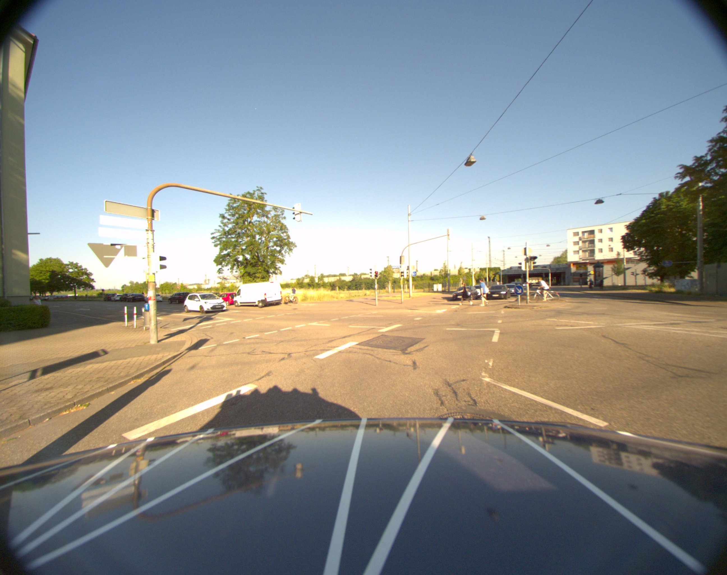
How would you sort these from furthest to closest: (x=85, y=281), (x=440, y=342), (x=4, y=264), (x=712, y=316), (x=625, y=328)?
1. (x=85, y=281)
2. (x=4, y=264)
3. (x=712, y=316)
4. (x=625, y=328)
5. (x=440, y=342)

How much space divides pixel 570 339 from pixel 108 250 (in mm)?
13540

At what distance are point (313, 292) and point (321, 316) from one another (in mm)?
17859

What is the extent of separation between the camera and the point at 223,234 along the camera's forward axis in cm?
3641

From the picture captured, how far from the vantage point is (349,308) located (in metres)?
20.7

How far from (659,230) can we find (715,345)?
43689mm

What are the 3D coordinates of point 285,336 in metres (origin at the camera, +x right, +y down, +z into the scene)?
(-2.78, 1.61, 8.93)

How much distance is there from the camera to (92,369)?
18.7ft

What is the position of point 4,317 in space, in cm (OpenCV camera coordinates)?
(-1572, 117, 1113)

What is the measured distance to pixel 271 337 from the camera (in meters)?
8.90

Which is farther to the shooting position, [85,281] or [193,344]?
[85,281]

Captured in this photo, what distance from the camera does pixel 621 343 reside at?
6.22 m

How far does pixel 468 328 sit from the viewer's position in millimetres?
9017

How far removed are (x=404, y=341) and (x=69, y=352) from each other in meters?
9.95

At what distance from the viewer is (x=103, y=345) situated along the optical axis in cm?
852

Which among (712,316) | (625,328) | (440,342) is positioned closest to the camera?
(440,342)

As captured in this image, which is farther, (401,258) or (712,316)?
(401,258)

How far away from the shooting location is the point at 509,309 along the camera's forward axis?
47.0 feet

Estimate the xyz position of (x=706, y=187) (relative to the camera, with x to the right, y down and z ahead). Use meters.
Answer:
(22.89, -6.87, 17.13)

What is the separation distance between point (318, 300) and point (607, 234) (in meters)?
88.0

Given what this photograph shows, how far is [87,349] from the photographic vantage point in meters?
7.84

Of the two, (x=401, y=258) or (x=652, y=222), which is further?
(x=652, y=222)

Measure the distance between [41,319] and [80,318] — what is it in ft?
30.5
